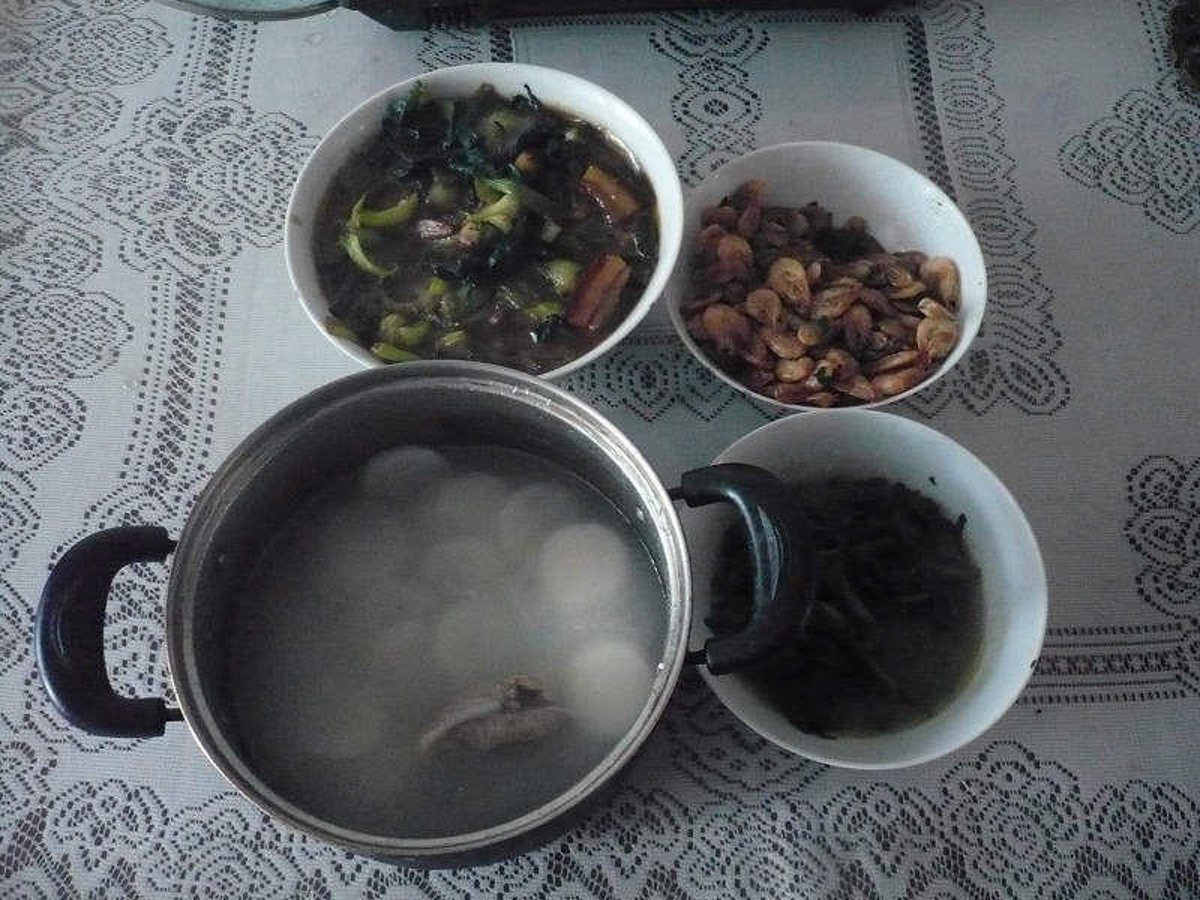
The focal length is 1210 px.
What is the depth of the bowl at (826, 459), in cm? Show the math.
Opposite edges: (694, 590), (1048, 590)
Real size ~ 17.2 cm
Size in the image = 1048 - 694 = 354 px
Distance = focal length * real size / size in the image = 1210 * 17.2 / 354 = 58.8 cm
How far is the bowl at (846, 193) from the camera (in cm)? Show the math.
Opposite edges: (668, 284), (988, 284)
Real size ~ 17.6 cm
Size in the image = 988 - 668 = 320 px
Distance = focal length * real size / size in the image = 1210 * 17.6 / 320 = 66.5 cm
